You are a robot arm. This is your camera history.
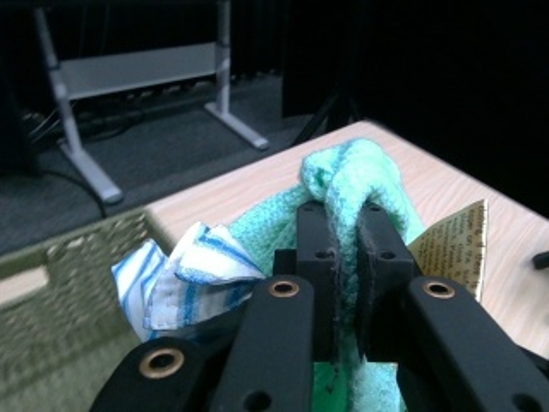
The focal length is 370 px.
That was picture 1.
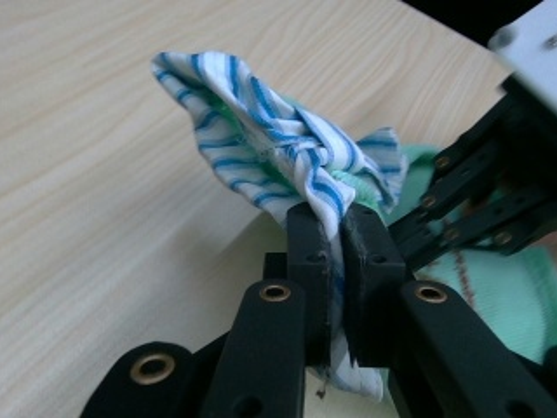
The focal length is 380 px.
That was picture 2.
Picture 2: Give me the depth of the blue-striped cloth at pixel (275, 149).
0.108 m.
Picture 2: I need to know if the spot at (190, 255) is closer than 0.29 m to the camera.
Yes.
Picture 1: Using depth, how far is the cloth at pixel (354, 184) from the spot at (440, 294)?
0.041 m.
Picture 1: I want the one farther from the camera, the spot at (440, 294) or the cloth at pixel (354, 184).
The cloth at pixel (354, 184).
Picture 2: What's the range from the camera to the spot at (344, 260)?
0.092 m.
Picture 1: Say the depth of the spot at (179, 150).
1.830 m.
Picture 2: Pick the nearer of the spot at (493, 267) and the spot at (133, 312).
The spot at (133, 312).
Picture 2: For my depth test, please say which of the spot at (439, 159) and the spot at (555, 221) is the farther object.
The spot at (439, 159).
